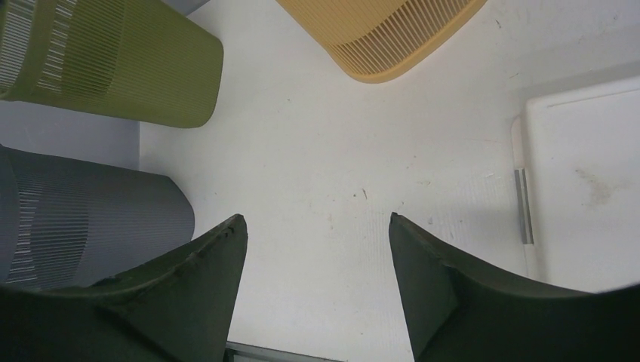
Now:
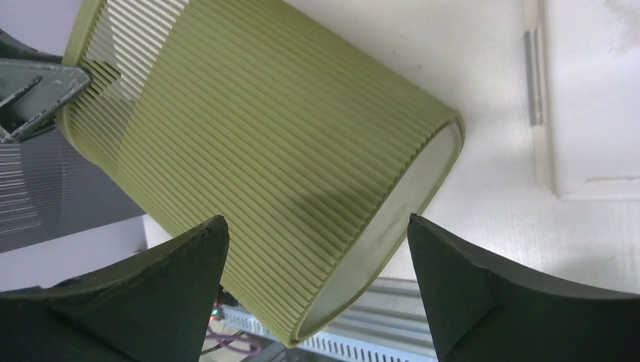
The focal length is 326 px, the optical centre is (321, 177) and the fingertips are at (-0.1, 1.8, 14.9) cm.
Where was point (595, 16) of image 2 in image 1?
[570, 180]
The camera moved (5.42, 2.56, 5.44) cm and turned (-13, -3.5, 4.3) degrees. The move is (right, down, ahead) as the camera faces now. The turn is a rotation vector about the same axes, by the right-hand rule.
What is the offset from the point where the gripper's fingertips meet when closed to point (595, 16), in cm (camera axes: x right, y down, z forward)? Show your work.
In image 1: (570, 180)
Lens distortion: small
Without the rotation = (570, 180) rotated by (13, 3.5, -4.3) degrees = (608, 82)
Disparity in y = 82 - 16 = 66 px
Pixels from centre = 82 - 177 = -95 px
Depth = (focal length * move down - pixels from centre * move ahead) / disparity = (326 * 2.56 - (-95) * 5.44) / 66 = (834.56 - (-516.8)) / 66 = 1351.36 / 66 = 20.5 cm
Right of the camera ≈ 17.1 cm
Down from the camera ≈ -10.0 cm
From the fingertips = (right, down, depth) - fingertips = (17.1, -10.0, 20.5) - (-0.1, 1.8, 14.9) = (17.2, -11.8, 5.6) cm
Would the fingertips close on that exact spot? no
